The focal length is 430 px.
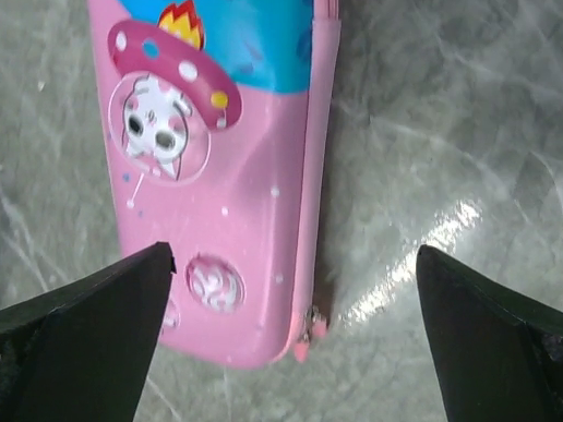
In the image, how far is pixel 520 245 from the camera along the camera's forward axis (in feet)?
0.58

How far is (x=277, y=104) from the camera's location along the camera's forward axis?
0.490 ft

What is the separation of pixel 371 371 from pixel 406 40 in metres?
0.17

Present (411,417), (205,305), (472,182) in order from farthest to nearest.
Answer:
(411,417), (205,305), (472,182)

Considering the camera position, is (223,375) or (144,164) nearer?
(144,164)

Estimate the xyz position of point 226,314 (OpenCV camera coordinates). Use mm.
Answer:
(-25, 48, 202)

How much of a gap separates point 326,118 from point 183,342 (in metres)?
0.14

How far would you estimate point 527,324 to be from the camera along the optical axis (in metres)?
0.08

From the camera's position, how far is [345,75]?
176 mm

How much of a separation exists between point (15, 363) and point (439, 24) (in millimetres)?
161

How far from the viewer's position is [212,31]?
142 mm

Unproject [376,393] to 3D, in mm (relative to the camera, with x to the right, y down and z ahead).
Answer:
(55, 104, 243)

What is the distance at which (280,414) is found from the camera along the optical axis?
283 millimetres

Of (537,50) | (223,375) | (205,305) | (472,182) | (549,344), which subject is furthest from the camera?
(223,375)

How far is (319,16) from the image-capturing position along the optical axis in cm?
14.1

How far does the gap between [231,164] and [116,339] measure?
7.7 cm

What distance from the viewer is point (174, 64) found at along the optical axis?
15.3 centimetres

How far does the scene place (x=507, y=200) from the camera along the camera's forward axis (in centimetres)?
17.1

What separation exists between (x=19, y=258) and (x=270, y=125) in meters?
0.26

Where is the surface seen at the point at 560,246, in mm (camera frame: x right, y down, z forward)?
(116, 15, 171)

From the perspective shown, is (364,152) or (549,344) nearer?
(549,344)

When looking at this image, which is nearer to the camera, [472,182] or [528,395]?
[528,395]

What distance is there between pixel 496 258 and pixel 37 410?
0.17 meters
